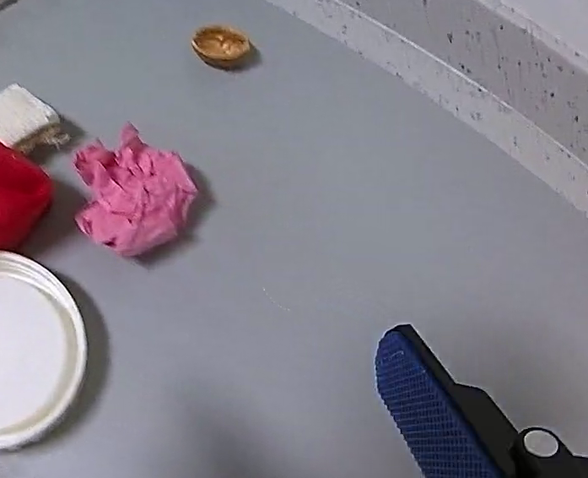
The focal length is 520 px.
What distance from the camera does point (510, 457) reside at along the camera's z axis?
0.260 ft

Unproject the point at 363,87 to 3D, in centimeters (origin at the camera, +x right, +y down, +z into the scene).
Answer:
(4.8, -9.6, 32.9)

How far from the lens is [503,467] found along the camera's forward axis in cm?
7.6

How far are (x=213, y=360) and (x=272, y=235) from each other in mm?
73

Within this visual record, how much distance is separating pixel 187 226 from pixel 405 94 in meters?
0.168

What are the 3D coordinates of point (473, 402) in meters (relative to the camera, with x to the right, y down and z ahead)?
(0.036, 0.031, 0.092)

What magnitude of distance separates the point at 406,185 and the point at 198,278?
13.0cm

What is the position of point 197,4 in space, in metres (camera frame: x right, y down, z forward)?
(-0.065, -0.173, 0.353)

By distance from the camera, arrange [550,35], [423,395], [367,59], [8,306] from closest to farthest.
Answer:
[423,395] < [8,306] < [550,35] < [367,59]

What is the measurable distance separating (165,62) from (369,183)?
156 millimetres

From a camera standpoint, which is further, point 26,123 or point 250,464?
point 26,123

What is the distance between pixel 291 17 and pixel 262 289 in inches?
8.07

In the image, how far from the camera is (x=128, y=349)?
0.236m

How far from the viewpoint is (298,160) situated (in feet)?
0.978

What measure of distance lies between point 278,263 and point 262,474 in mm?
105

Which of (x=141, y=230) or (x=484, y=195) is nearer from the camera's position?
(x=141, y=230)

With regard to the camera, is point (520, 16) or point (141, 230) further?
point (520, 16)

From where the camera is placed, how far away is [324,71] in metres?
0.332

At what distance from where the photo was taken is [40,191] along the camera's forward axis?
22.7 centimetres

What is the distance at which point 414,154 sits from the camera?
12.16 inches

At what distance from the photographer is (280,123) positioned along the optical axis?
0.309 meters

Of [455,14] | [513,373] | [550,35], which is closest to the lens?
[513,373]

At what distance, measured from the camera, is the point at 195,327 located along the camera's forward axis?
0.807 ft
